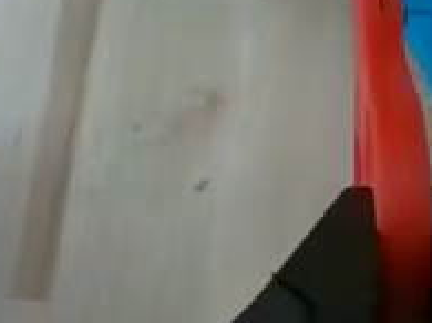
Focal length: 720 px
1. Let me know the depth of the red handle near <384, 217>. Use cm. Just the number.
9
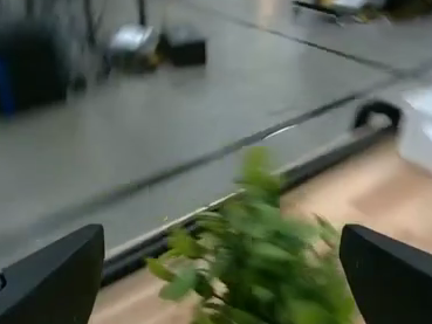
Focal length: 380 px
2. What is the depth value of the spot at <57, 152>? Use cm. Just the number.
219
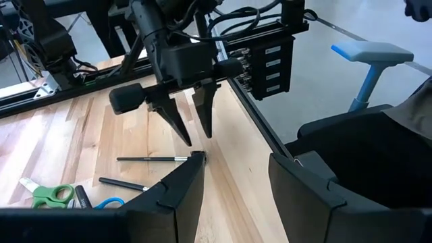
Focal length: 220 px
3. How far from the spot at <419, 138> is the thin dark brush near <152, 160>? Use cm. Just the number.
54
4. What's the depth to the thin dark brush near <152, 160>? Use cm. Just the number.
35
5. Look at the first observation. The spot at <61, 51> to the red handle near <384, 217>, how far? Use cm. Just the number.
12
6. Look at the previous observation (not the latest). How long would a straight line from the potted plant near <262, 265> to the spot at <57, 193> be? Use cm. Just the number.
188
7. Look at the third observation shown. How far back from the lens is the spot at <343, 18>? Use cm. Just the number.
251
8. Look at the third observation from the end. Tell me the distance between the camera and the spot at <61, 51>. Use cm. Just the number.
19
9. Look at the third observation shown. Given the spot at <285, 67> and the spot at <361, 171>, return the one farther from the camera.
spot at <285, 67>
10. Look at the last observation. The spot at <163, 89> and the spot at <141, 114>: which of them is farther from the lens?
spot at <141, 114>
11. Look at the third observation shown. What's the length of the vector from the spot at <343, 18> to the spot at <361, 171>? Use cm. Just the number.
268
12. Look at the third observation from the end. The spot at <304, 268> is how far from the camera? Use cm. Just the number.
8
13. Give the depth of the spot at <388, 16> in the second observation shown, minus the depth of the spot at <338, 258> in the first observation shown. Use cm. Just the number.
421
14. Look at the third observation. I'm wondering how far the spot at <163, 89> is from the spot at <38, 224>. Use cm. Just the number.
26
